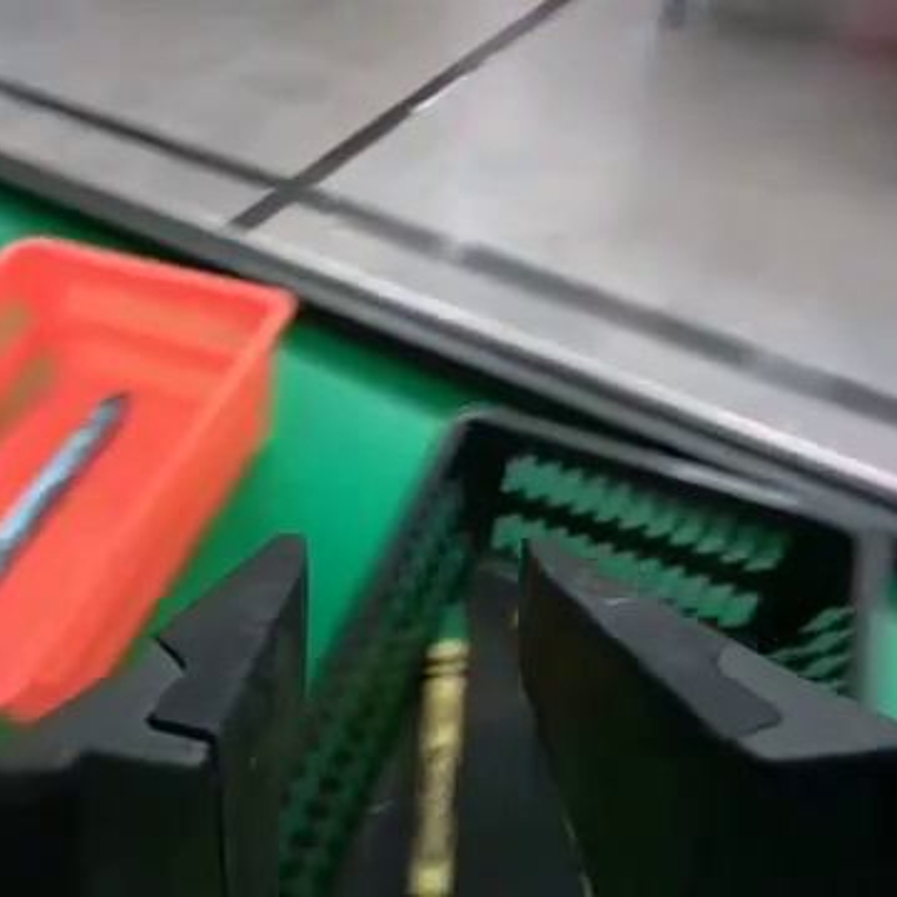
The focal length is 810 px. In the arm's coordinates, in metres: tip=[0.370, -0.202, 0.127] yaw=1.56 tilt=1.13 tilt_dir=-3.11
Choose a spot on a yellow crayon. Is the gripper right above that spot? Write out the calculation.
Yellow crayon: pixel (432, 746)
Going straight down, the gripper lands at: (442, 870)
Error right in the picture ≈ 0.000 m
Error up in the picture ≈ 0.029 m
Picture right, in the arm's axes = (cos(yaw), sin(yaw)) = (cos(1.56), sin(1.56)) = (0.011, 1.000)
Picture up, in the arm's axes = (-sin(yaw), cos(yaw)) = (-1.000, 0.011)
Move = error right × picture right + error up × picture up = 0.000 × (0.011, 1.000) + 0.029 × (-1.000, 0.011) = (-0.029, 0.000) m
New position = tip + move = (0.370, -0.202) + (-0.029, 0.000) = (0.341, -0.202) m
Distance to move = √((-0.029)² + 0.000²) = 0.029 m
Lined up (within 0.02 m)? 0.029 ≥ 0.02, so no
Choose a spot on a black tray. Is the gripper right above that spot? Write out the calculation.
Black tray: pixel (656, 539)
Going straight down, the gripper lands at: (442, 870)
Error right in the picture ≈ 0.066 m
Error up in the picture ≈ 0.078 m
Picture right, in the arm's axes = (cos(yaw), sin(yaw)) = (cos(1.56), sin(1.56)) = (0.011, 1.000)
Picture up, in the arm's axes = (-sin(yaw), cos(yaw)) = (-1.000, 0.011)
Move = error right × picture right + error up × picture up = 0.066 × (0.011, 1.000) + 0.078 × (-1.000, 0.011) = (-0.077, 0.067) m
New position = tip + move = (0.370, -0.202) + (-0.077, 0.067) = (0.293, -0.135) m
Distance to move = √((-0.077)² + 0.067²) = 0.102 m
Lined up (within 0.02 m)? 0.102 ≥ 0.02, so no
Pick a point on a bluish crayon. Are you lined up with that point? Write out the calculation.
Bluish crayon: pixel (48, 489)
Going straight down, the gripper lands at: (442, 870)
Error right in the picture ≈ -0.127 m
Error up in the picture ≈ 0.121 m
Picture right, in the arm's axes = (cos(yaw), sin(yaw)) = (cos(1.56), sin(1.56)) = (0.011, 1.000)
Picture up, in the arm's axes = (-sin(yaw), cos(yaw)) = (-1.000, 0.011)
Move = error right × picture right + error up × picture up = -0.127 × (0.011, 1.000) + 0.121 × (-1.000, 0.011) = (-0.122, -0.126) m
New position = tip + move = (0.370, -0.202) + (-0.122, -0.126) = (0.248, -0.328) m
Distance to move = √((-0.122)² + (-0.126)²) = 0.175 m
Lined up (within 0.02 m)? 0.175 ≥ 0.02, so no
